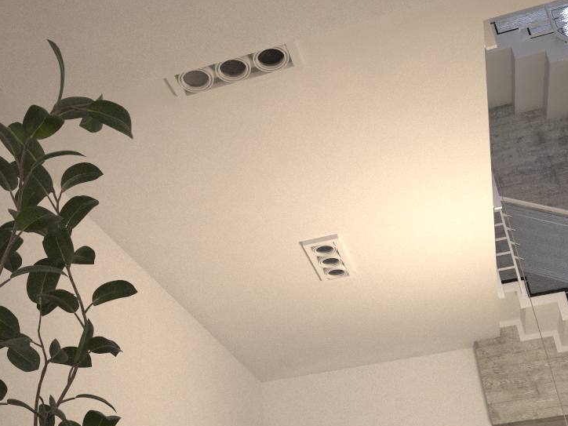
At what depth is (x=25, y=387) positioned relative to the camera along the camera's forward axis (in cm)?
336

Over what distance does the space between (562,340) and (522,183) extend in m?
1.84

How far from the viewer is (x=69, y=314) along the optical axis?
391 centimetres

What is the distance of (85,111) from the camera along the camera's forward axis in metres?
2.33

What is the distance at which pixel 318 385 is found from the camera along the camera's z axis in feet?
23.6

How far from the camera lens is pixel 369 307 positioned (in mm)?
5925

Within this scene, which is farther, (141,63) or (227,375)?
(227,375)

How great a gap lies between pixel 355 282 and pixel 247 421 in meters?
2.05

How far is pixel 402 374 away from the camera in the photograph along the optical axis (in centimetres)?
700

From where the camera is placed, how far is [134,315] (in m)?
4.73

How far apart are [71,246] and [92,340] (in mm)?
460

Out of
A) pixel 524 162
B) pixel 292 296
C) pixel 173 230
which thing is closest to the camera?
pixel 173 230

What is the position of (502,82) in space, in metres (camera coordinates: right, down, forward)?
(2.38, -1.42, 7.75)

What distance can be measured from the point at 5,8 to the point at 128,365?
2449mm

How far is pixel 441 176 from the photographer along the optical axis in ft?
14.3

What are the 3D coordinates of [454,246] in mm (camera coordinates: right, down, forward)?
(1251, 249, 5133)

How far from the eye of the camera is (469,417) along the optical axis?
21.7 feet

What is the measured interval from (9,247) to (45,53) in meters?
1.26

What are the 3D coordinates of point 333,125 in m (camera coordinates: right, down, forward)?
(0.27, -0.48, 3.85)

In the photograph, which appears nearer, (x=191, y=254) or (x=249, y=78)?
(x=249, y=78)

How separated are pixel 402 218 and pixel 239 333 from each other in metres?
2.17

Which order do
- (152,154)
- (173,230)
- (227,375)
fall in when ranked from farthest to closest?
1. (227,375)
2. (173,230)
3. (152,154)

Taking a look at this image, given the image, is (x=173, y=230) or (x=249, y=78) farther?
(x=173, y=230)
